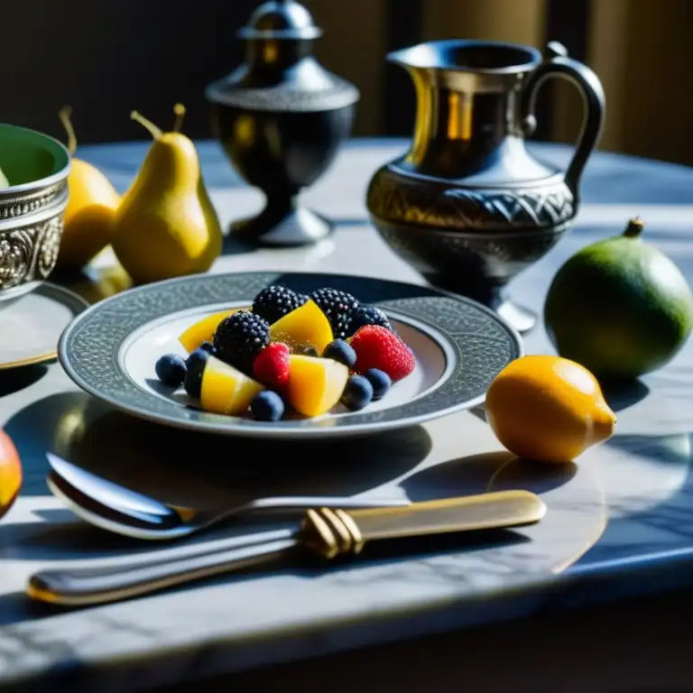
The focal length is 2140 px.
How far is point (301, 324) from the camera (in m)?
1.121
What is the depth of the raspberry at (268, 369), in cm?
107.1
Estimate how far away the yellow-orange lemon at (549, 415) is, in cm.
105.0
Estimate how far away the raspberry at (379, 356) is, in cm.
111.1
